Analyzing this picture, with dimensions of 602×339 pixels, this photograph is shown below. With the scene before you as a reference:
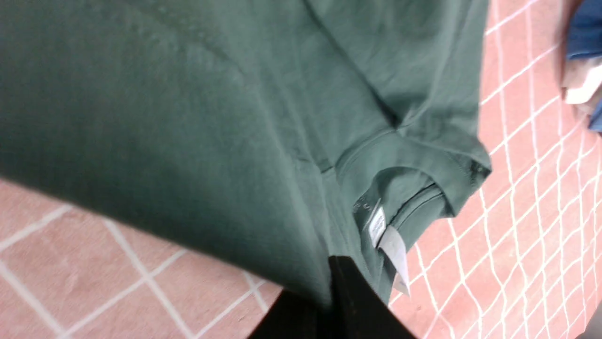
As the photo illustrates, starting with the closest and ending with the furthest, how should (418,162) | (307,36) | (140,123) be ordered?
(140,123) < (307,36) < (418,162)

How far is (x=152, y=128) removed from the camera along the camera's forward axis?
18.3 centimetres

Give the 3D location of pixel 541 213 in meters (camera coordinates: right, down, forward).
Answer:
(0.242, 0.038, 0.449)

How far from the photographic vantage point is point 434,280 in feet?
1.19

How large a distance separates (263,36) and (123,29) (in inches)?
2.71

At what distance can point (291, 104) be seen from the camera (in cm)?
23.4

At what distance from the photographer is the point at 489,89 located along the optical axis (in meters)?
0.34

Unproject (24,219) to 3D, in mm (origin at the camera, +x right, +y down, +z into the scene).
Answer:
(-118, 17, 177)

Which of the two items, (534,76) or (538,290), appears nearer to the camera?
(534,76)

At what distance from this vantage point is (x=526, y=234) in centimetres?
44.1

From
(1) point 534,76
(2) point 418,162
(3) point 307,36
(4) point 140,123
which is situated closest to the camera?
(4) point 140,123

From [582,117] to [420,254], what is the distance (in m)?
0.25

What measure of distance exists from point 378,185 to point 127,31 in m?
0.18

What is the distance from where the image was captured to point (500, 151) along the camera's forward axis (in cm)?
37.1

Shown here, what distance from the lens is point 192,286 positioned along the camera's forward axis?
23.1cm

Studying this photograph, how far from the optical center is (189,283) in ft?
0.75

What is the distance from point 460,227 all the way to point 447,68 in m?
0.14

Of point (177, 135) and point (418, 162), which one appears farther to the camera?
point (418, 162)

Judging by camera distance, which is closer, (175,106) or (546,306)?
(175,106)

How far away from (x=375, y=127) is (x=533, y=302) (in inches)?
14.00

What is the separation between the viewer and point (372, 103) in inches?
10.46

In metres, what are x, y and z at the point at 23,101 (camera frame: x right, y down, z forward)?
(-0.110, -0.029, 0.163)

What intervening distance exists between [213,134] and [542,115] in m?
0.33
